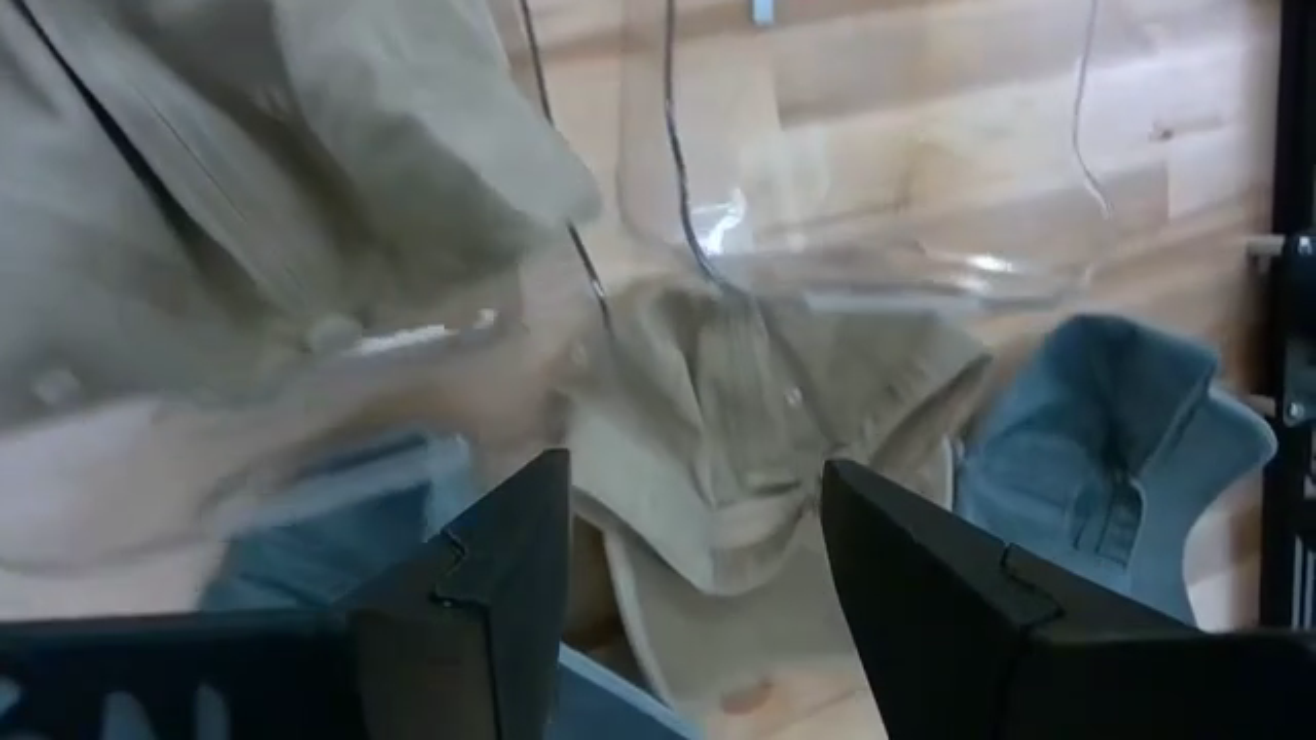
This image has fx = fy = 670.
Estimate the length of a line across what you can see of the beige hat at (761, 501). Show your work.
True span ≈ 20.9 cm
Opposite edges: (738, 688), (786, 304)
Span in pixels = sqrt((786 - 738)^2 + (688 - 304)^2) = 387 px
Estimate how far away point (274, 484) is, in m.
0.269
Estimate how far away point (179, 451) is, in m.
0.256
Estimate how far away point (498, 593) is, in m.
0.063
